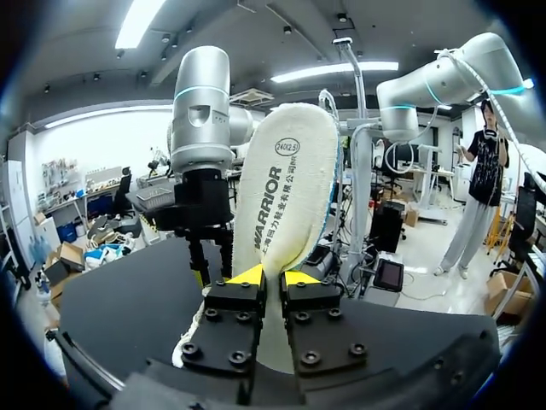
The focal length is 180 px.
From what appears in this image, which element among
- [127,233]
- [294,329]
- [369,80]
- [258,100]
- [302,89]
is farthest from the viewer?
[258,100]

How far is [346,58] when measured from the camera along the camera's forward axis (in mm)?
654

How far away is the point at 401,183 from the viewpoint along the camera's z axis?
4.206 meters

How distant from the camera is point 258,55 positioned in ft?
10.142

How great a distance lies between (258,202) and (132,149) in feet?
16.102

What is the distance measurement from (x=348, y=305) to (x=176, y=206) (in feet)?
1.266

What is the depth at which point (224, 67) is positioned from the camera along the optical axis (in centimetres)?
24.0

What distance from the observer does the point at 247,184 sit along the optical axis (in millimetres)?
122

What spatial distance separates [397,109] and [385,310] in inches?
20.22

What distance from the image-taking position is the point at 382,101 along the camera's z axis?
1.338 feet

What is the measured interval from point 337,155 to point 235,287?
0.090 metres

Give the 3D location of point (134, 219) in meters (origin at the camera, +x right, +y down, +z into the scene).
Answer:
(-1.263, 0.175, 1.259)

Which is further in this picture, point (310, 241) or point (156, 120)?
point (156, 120)

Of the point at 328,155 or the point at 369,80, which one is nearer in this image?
the point at 328,155

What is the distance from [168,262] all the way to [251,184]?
552 millimetres

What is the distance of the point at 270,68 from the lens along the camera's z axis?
147.70 inches

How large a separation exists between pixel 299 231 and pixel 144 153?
4.977 meters

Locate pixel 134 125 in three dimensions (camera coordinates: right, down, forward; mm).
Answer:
(-3555, -1909, 3243)

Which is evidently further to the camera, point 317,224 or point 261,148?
point 261,148

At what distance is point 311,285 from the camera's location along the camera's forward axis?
0.082m

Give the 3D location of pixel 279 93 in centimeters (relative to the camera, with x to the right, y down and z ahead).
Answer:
(14.9, -337.8, 499.7)

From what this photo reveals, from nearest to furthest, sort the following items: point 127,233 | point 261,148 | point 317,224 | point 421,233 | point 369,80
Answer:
point 317,224 < point 261,148 < point 127,233 < point 421,233 < point 369,80

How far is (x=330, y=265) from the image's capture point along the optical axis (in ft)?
4.016
